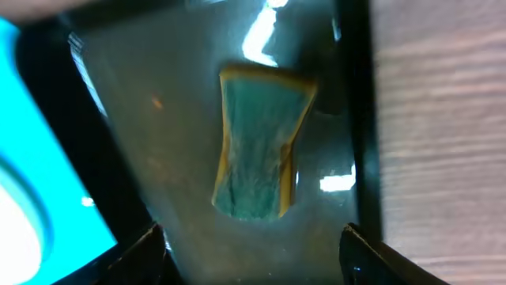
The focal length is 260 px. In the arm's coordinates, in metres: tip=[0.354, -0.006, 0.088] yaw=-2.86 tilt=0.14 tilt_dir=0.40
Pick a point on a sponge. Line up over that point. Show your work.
Sponge: at (257, 142)
Going straight down, the gripper lands at: (267, 151)
Gap right in the image: about -0.006 m
Gap up in the image: about 0.005 m
Image right, in the arm's axes = (cos(yaw), sin(yaw)) = (cos(-2.86), sin(-2.86)) = (-0.961, -0.278)
Image up, in the arm's axes = (-sin(yaw), cos(yaw)) = (0.278, -0.961)
Move = gap right * image right + gap up * image up = -0.006 * (-0.961, -0.278) + 0.005 * (0.278, -0.961) = (0.007, -0.003) m
Target = tip + move = (0.354, -0.006) + (0.007, -0.003) = (0.361, -0.009) m
Length of the move = sqrt(0.007^2 + (-0.003)^2) = 0.008 m
Lined up before moving (within 0.02 m)? 0.008 < 0.02, so yes
